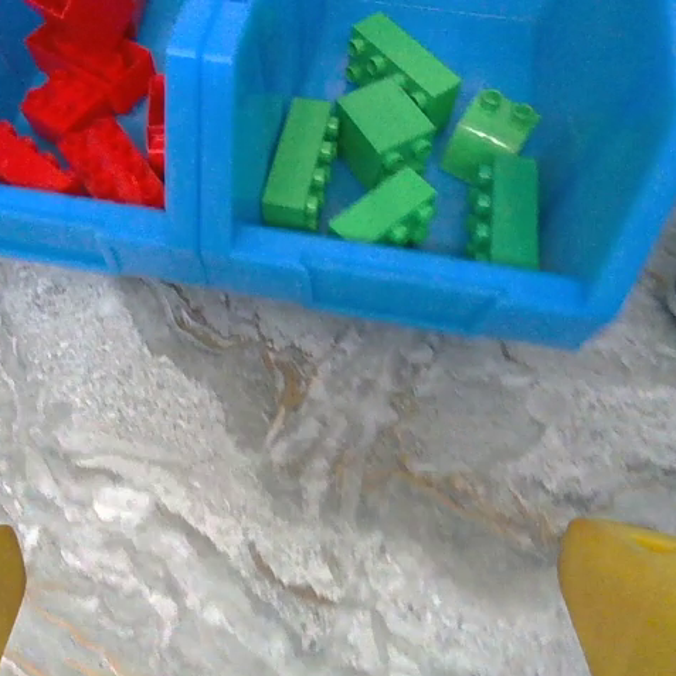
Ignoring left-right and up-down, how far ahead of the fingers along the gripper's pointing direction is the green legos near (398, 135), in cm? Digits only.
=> 20.1
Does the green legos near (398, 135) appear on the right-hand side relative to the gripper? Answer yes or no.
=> yes
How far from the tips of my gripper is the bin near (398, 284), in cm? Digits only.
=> 13.1
